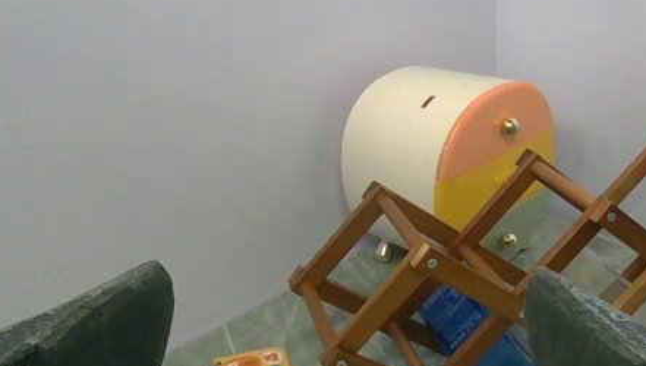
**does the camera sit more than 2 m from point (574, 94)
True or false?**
false

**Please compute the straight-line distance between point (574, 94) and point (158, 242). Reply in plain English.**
distance from point (574, 94) to point (158, 242) is roughly 0.596 m

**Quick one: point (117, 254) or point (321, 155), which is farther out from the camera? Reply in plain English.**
Seen from the camera, of point (321, 155) and point (117, 254) the further one is point (321, 155).

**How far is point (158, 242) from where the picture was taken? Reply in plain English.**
Judging by eye, point (158, 242) is 0.713 m from the camera.

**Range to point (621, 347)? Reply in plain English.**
Point (621, 347) appears at a camera distance of 0.090 m.

